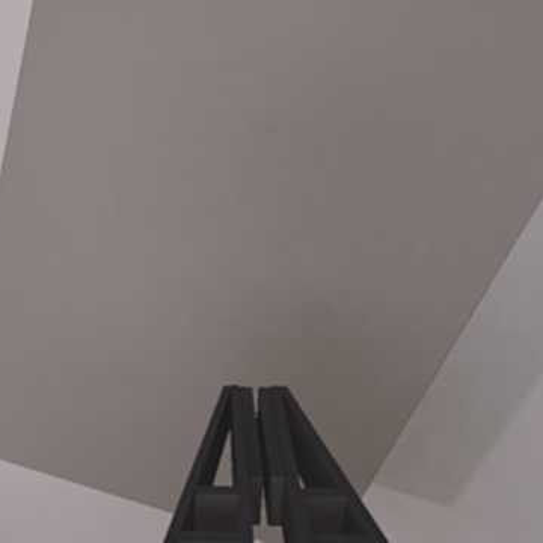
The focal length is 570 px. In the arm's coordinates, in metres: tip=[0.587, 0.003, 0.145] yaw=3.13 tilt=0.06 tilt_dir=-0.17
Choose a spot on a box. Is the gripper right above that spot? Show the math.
Box: at (260, 217)
Spot straight below the gripper: (250, 260)
Gap right in the picture: about 0.003 m
Gap up in the picture: about 0.014 m
Picture right, in the arm's axes = (cos(yaw), sin(yaw)) = (cos(3.13), sin(3.13)) = (-1.000, 0.012)
Picture up, in the arm's axes = (-sin(yaw), cos(yaw)) = (-0.012, -1.000)
Move = gap right * picture right + gap up * picture up = 0.003 * (-1.000, 0.012) + 0.014 * (-0.012, -1.000) = (-0.003, -0.014) m
Target = tip + move = (0.587, 0.003) + (-0.003, -0.014) = (0.584, -0.011) m
Length of the move = sqrt((-0.003)^2 + (-0.014)^2) = 0.014 m
Lined up (within 0.02 m)? 0.014 < 0.02, so yes
